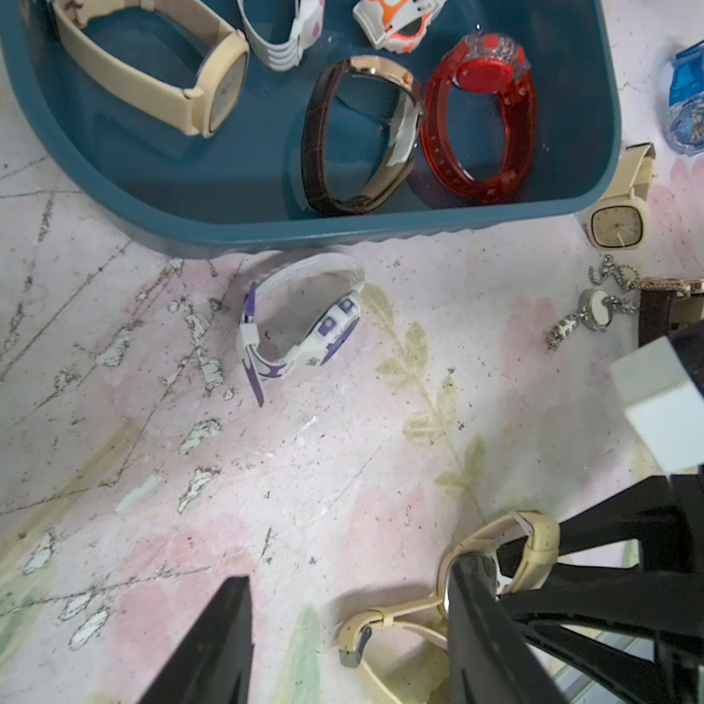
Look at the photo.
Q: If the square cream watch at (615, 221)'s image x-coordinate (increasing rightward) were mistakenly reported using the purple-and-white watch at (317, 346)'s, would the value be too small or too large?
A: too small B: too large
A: A
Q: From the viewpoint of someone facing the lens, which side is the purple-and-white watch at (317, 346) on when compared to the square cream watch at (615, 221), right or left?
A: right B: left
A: A
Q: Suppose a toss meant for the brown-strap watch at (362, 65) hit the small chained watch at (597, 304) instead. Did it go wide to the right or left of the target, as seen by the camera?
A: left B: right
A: B
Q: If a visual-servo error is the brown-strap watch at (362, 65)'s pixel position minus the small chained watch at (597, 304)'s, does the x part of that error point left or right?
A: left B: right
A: A
